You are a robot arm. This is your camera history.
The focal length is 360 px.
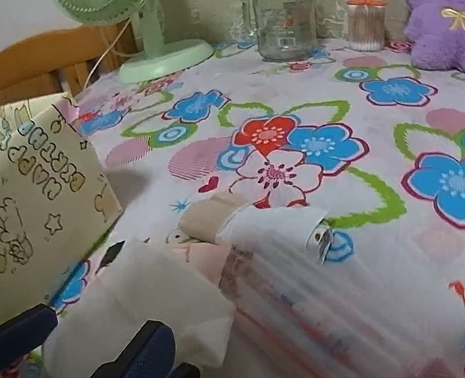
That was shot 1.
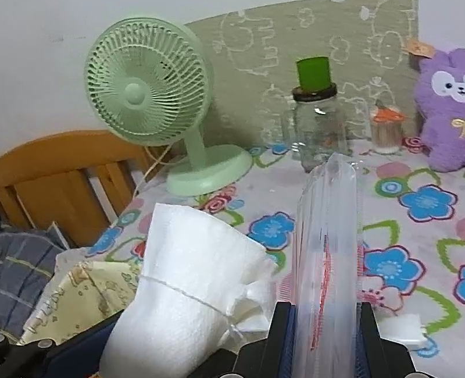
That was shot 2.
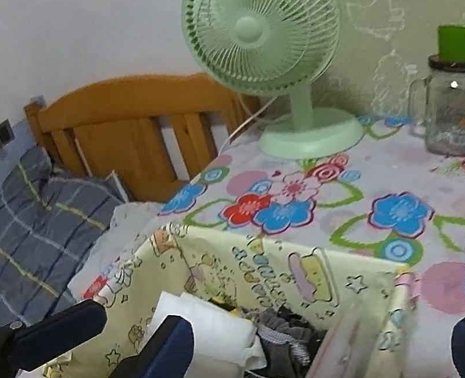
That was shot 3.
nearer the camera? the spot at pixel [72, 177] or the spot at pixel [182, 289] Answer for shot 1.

Pretty sure it's the spot at pixel [182, 289].

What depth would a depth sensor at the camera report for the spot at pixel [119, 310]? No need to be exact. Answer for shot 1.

0.15 m or so.

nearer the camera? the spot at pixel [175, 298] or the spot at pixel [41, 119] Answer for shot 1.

The spot at pixel [175, 298] is the nearer one.

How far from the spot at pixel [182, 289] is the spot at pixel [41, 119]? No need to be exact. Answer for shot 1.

Just about 0.13 m.

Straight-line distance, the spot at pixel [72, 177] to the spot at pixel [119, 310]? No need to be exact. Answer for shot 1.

I get 0.10 m.

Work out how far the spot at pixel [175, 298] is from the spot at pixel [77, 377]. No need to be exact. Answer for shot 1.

Looks like 0.06 m.

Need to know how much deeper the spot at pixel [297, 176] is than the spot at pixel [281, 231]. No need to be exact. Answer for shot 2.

by 0.12 m

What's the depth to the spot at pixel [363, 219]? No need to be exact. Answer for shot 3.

Roughly 0.38 m.

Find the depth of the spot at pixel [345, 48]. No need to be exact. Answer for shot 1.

0.50 m or so.

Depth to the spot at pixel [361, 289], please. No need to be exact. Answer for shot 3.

That's 0.21 m.

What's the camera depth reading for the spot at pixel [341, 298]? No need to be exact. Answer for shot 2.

Depth: 0.10 m.

